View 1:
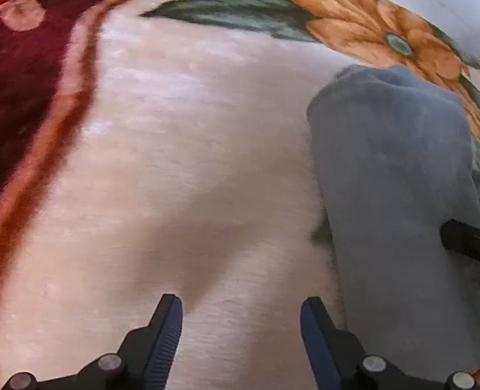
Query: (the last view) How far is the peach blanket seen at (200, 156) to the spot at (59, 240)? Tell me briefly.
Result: Approximately 90 millimeters.
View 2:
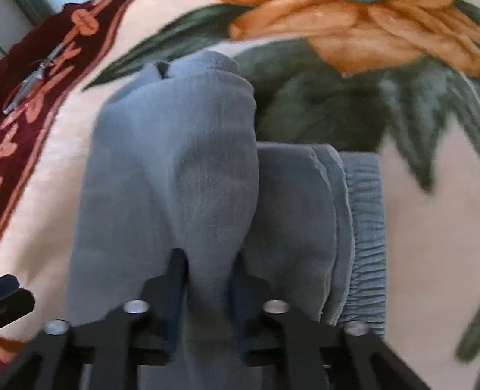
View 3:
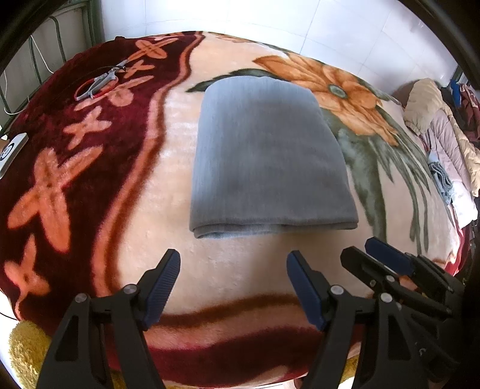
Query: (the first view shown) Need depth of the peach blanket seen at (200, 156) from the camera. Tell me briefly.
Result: Approximately 177 millimeters.
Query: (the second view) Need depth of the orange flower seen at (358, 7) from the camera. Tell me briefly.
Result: Estimated at 282 millimeters.
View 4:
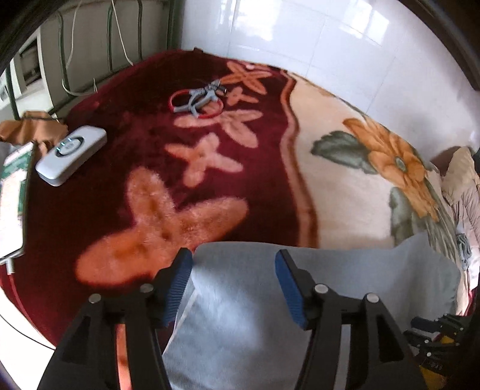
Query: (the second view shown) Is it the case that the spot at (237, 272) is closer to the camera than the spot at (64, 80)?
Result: Yes.
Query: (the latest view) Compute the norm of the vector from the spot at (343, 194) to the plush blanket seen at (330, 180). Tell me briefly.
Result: Somewhere around 30 millimeters.
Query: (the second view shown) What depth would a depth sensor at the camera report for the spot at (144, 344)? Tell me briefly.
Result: About 64 millimeters.
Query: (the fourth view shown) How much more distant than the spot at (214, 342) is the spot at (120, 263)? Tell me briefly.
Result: Roughly 21 millimeters farther from the camera.
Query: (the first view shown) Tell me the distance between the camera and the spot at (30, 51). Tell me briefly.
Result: 189 millimeters.
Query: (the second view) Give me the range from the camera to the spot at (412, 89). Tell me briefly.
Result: 172 millimeters from the camera.
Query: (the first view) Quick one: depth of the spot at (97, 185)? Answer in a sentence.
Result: Its depth is about 147 millimeters.
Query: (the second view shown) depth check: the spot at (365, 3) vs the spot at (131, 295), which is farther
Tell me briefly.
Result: The spot at (365, 3), by depth.
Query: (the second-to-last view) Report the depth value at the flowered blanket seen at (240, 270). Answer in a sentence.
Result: The depth is 151 millimeters.
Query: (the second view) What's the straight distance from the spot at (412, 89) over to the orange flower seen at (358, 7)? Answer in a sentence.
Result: That's roughly 213 millimeters.
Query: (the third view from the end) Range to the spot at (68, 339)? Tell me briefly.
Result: Around 57 millimeters.
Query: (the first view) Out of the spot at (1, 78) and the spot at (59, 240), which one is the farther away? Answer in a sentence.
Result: I think the spot at (1, 78).
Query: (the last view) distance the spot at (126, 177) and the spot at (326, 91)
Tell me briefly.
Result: Around 701 millimeters, point to point.
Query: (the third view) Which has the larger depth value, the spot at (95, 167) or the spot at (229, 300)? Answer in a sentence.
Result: It would be the spot at (95, 167).
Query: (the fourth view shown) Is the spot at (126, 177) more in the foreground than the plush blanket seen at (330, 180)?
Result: Yes.
